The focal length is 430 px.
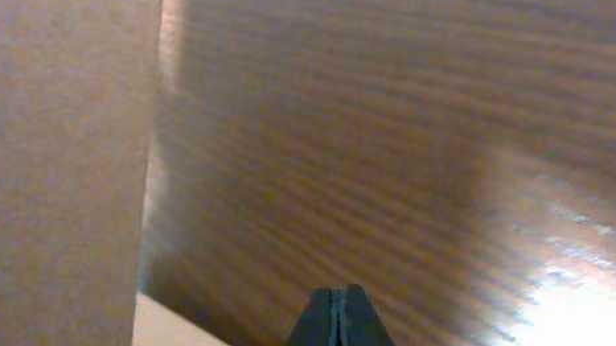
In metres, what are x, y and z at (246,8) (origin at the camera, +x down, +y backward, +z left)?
(-0.078, -0.203, 0.029)

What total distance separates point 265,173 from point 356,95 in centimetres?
5.7

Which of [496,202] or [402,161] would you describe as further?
[402,161]

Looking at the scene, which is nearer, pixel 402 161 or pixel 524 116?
pixel 524 116

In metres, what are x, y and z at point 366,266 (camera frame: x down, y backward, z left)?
(0.035, -0.160, -0.022)

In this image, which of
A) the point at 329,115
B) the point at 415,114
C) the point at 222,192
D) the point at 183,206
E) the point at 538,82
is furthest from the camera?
the point at 183,206

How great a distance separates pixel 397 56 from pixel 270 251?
3.91 inches

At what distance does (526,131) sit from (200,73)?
0.16 m

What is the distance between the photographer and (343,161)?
16.7 cm

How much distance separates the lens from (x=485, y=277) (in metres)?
0.13

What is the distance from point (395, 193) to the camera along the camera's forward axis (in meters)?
0.15

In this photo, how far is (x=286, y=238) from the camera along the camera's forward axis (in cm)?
18.6

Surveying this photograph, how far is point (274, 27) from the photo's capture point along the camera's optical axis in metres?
0.19

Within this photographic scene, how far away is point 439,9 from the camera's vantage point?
5.59 inches

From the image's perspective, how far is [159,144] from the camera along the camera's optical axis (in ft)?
0.81

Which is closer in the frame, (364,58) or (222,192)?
(364,58)

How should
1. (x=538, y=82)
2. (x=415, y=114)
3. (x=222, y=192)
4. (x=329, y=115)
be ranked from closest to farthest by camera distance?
(x=538, y=82) → (x=415, y=114) → (x=329, y=115) → (x=222, y=192)

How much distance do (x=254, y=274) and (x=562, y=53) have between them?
5.90 inches

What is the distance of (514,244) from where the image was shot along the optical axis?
0.415 ft

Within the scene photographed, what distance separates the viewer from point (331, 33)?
171 millimetres

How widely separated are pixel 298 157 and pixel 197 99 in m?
0.08

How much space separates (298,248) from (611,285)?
0.11 meters

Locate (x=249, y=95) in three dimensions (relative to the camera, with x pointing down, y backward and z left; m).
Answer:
(-0.036, -0.201, 0.027)
